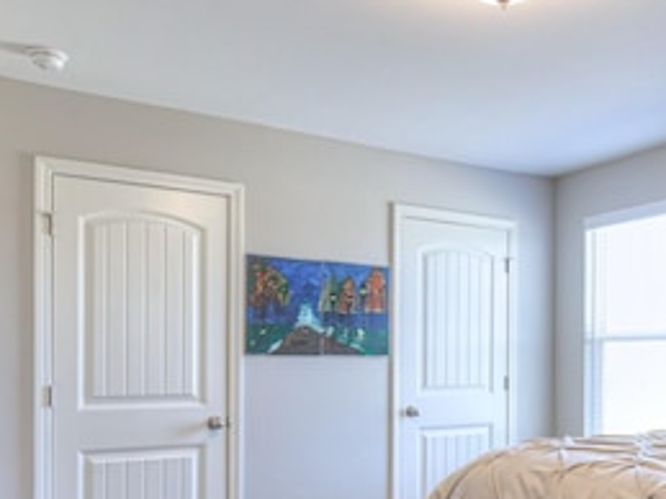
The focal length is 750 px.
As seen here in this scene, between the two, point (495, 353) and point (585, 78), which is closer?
point (585, 78)

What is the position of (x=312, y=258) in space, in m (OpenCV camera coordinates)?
(-0.08, 0.06, 4.06)

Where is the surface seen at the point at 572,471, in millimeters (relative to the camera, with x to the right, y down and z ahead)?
(696, 645, 2049)

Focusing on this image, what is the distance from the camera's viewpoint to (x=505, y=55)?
299 cm

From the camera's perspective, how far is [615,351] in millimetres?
4245

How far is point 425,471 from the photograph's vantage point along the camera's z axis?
419 centimetres

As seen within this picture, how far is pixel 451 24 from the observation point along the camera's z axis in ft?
9.09

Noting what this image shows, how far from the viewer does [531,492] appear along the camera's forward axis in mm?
2123

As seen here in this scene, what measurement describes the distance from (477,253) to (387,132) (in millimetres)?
958

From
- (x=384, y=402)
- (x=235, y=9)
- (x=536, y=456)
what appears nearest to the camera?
(x=536, y=456)

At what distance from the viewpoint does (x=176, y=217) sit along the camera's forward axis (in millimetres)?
3800

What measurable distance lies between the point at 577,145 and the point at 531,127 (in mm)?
437

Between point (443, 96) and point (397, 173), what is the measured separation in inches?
36.7

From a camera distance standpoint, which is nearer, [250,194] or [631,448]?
[631,448]

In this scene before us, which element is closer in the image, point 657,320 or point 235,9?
point 235,9

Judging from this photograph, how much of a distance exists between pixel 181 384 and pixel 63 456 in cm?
59

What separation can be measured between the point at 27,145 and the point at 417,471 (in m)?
2.49

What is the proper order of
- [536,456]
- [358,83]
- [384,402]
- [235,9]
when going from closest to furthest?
[536,456], [235,9], [358,83], [384,402]

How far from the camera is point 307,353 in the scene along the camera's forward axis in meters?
3.98

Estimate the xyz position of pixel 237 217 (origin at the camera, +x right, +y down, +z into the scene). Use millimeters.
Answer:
(-436, -135, 3909)

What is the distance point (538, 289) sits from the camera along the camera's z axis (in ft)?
15.4

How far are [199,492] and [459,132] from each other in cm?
222

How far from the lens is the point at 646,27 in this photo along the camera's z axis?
8.68 ft
